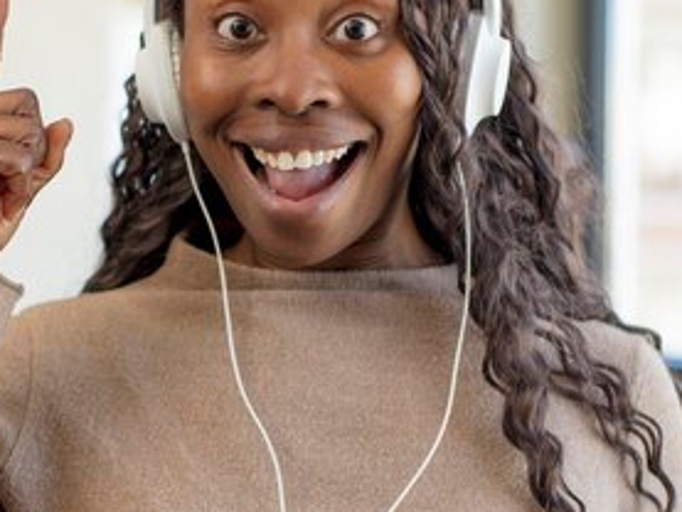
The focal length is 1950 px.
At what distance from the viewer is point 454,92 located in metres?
1.27

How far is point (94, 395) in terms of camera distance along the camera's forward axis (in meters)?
1.26

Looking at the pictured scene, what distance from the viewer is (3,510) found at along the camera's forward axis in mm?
1234

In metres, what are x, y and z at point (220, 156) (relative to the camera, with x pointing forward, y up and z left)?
(1.25, 0.06, 0.08)

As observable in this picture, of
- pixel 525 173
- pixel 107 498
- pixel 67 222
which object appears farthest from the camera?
pixel 67 222

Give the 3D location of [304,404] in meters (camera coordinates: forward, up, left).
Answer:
(1.27, -0.10, 0.02)

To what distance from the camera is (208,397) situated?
1.26 metres

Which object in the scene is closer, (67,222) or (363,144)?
(363,144)

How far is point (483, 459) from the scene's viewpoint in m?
1.26

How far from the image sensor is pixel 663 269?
4.39 m

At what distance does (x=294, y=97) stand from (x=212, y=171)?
0.11 meters

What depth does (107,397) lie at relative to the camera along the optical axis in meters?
1.26

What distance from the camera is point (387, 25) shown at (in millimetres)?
1232

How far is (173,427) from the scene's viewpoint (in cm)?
125

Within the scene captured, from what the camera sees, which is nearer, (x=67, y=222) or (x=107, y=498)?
(x=107, y=498)

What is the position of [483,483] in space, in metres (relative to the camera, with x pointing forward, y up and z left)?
(1.24, -0.14, -0.09)

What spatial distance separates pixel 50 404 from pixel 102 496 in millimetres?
78

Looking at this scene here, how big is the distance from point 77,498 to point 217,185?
26 centimetres

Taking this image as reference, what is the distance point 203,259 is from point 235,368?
10cm

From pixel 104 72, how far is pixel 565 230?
1668mm

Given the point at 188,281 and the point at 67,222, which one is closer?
the point at 188,281

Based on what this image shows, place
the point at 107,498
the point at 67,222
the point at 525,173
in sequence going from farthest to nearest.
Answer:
1. the point at 67,222
2. the point at 525,173
3. the point at 107,498
